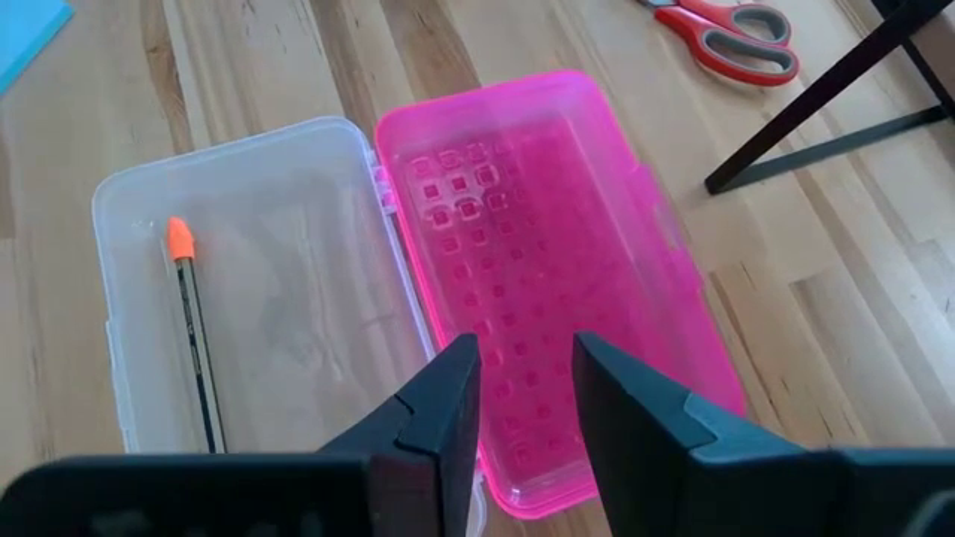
<question>Suppose a half-photo thumbnail must include the orange cap at pixel [181, 243]. Which half, left or right, should it show?</question>
<answer>Left</answer>
<question>Which way, left or right, would I slide the gripper in a photo edit to move it toward the orange cap at pixel [181, 243]?</question>
<answer>Left</answer>
